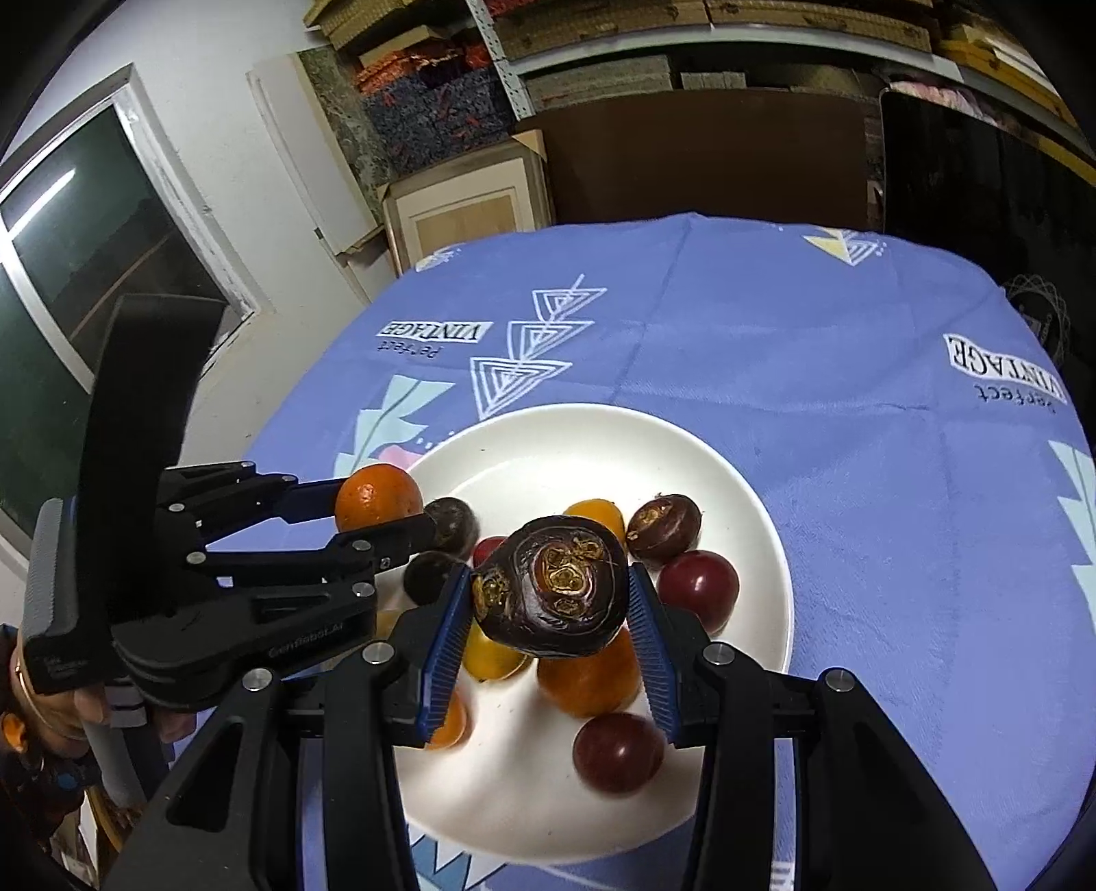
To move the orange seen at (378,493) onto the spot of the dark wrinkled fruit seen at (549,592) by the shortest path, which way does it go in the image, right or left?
right
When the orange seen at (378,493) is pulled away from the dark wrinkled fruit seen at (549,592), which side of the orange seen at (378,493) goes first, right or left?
left
